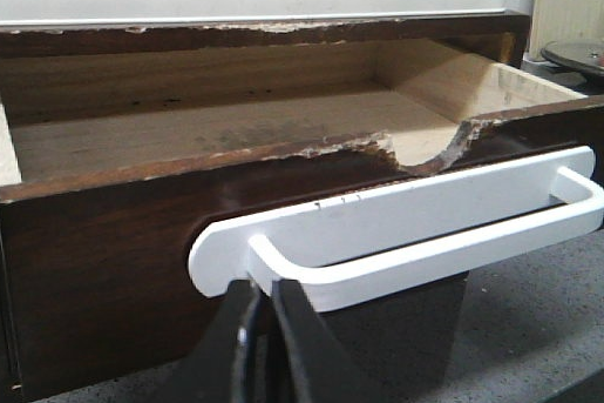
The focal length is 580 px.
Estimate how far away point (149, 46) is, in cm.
27.8
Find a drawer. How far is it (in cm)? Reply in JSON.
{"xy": [121, 141], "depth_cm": 35.0}
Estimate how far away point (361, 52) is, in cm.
48.0
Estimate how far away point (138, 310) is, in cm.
17.0
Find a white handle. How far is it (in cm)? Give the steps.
Pixel: (481, 215)
Endpoints: (388, 186), (410, 286)
Size in pixels = sqrt((410 - 388)**2 + (286 - 186)**2) = 102 px
Physical size ~ 3.2 cm
Depth = focal length * physical size / size in pixels = 580 * 3.2 / 102 = 18.2 cm
